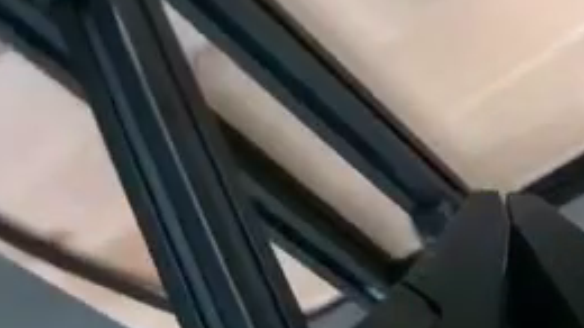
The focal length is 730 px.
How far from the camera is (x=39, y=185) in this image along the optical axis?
0.337 metres

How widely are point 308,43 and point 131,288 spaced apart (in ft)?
0.547

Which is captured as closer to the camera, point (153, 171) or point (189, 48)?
point (153, 171)

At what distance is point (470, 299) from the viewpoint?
0.070 m

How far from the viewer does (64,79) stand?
276 mm

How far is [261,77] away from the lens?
269 mm

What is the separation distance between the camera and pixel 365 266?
1.084ft

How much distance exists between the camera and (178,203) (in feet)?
0.752

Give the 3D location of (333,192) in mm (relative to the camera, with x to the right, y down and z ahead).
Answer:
(19, 12, 314)

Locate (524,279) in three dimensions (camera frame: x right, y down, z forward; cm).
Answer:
(2.7, 1.4, 8.3)

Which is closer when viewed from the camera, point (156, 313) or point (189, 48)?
point (189, 48)

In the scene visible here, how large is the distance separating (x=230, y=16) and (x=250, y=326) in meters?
0.104

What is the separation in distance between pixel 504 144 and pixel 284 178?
0.094 metres

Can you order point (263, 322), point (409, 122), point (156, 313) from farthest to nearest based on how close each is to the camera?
1. point (156, 313)
2. point (409, 122)
3. point (263, 322)

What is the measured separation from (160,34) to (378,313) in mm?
176

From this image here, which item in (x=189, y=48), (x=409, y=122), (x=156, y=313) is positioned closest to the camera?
(x=189, y=48)

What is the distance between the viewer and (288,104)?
277 mm

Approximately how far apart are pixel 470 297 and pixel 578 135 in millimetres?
249

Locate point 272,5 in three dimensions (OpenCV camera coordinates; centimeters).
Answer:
(-0.6, -5.7, 26.6)

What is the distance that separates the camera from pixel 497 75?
0.919ft

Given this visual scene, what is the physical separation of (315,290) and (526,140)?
0.398ft

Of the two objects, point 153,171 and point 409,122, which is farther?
point 409,122

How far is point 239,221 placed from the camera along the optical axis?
22.8cm
